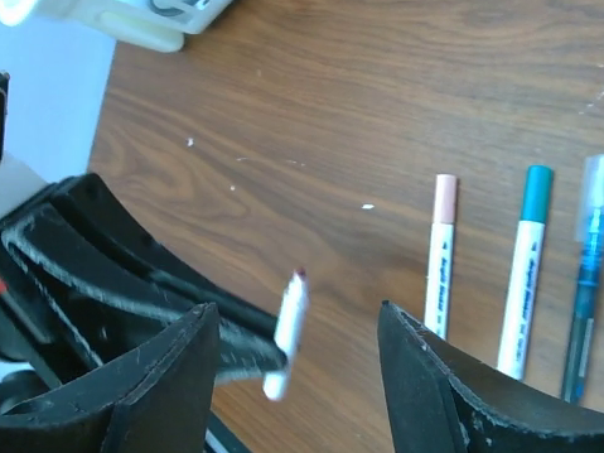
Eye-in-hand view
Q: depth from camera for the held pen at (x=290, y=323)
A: Around 207 millimeters
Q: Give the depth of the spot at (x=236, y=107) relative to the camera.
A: Around 460 millimeters
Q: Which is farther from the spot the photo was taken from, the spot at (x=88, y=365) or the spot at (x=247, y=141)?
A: The spot at (x=247, y=141)
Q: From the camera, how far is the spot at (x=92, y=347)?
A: Around 202 millimeters
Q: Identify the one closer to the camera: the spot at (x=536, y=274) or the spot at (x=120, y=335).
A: The spot at (x=120, y=335)
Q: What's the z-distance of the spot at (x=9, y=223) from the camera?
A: Around 196 millimeters
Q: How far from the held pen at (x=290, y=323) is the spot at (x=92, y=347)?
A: Around 83 millimeters
